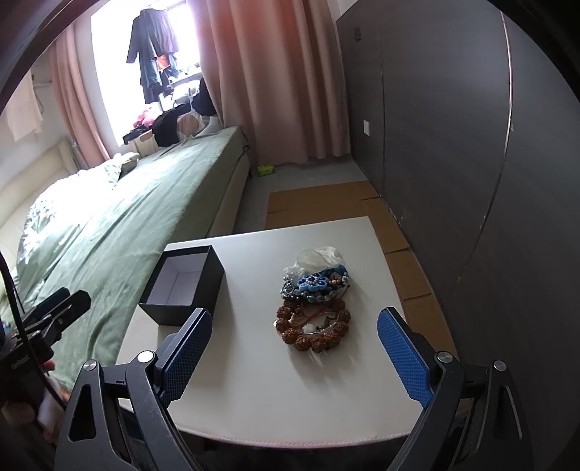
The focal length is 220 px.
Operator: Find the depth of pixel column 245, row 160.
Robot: About 1.47 m
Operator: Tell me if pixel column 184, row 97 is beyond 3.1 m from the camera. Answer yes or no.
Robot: No
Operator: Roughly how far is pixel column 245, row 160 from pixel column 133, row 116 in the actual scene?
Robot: About 1.45 m
